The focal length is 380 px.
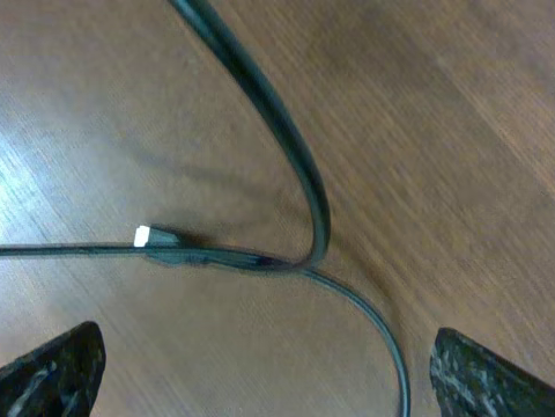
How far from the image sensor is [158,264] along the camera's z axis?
23.0cm

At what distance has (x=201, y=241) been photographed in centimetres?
22.8

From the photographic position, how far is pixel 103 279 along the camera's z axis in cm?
23.5

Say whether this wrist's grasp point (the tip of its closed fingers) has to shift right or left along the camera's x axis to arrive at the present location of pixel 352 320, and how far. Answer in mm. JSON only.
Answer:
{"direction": "right", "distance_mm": 44}

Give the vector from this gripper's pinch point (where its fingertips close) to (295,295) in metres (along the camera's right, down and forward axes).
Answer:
(0.012, 0.016, 0.123)

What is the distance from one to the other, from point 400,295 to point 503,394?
0.478 feet

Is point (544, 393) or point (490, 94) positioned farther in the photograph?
point (490, 94)

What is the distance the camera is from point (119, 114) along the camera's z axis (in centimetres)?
24.3

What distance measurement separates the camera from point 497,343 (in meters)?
0.201

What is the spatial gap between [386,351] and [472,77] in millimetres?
162

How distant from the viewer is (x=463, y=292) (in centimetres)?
20.5

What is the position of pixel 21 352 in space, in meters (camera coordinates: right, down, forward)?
(-0.166, 0.093, 0.238)

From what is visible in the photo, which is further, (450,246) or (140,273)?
(140,273)

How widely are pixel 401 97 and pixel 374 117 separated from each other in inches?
0.77

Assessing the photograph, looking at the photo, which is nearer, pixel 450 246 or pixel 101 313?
pixel 450 246

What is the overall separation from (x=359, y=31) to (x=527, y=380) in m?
0.210

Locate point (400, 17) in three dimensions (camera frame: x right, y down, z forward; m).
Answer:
(0.073, -0.113, 0.223)

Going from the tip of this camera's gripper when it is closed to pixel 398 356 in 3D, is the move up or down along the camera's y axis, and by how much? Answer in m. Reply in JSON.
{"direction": "down", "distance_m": 0.046}

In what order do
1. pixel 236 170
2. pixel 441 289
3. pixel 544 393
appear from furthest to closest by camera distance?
pixel 236 170 → pixel 441 289 → pixel 544 393

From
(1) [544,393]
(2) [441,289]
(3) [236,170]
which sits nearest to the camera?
(1) [544,393]

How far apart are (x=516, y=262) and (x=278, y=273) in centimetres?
13.0

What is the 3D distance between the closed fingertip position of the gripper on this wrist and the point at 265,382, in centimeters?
13.8

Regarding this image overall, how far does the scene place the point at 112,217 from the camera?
0.237m

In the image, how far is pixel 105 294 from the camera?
9.20 inches

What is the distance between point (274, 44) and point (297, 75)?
0.026 metres

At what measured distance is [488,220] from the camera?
0.206m

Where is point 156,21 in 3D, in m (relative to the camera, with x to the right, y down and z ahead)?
(-0.080, -0.124, 0.245)
